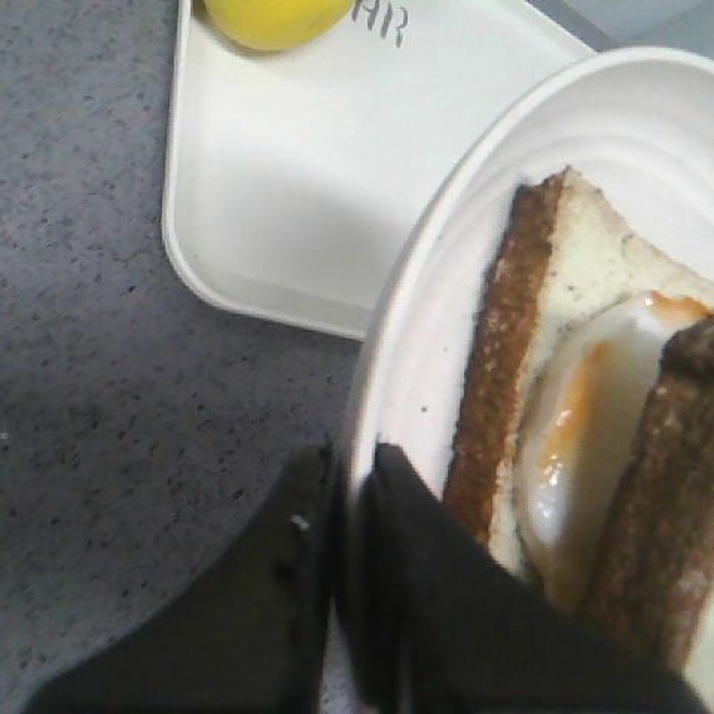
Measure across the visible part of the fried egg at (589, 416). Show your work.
Real size ~ 5.9 cm
Edge pixels: (527, 563), (642, 293)
Size in pixels = sqrt((642 - 527)**2 + (563 - 293)**2) = 293 px
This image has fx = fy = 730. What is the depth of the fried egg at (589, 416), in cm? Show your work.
Depth = focal length * real size / size in pixels = 730 * 5.9 / 293 = 14.7 cm
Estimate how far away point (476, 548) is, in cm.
8.4
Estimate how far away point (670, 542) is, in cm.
11.8
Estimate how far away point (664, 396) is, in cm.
12.8
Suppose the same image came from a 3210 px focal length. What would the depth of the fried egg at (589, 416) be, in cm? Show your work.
Depth = focal length * real size / size in pixels = 3210 * 5.9 / 293 = 64.6 cm
